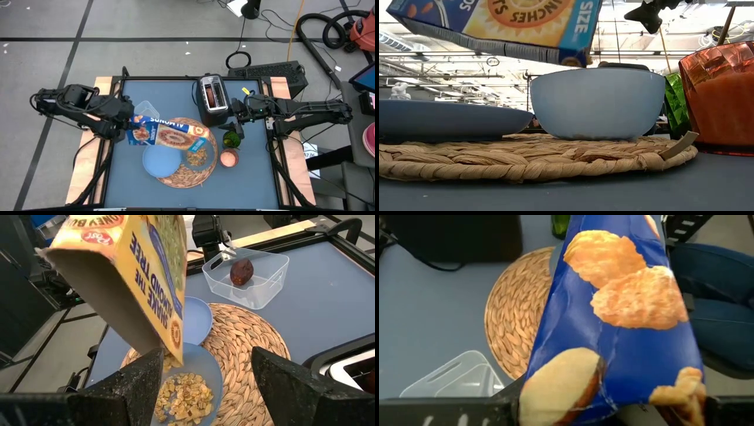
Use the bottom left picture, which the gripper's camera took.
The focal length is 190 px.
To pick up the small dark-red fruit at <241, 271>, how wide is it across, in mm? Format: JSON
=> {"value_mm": 69}
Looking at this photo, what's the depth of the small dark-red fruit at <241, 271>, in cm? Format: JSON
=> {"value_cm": 51}
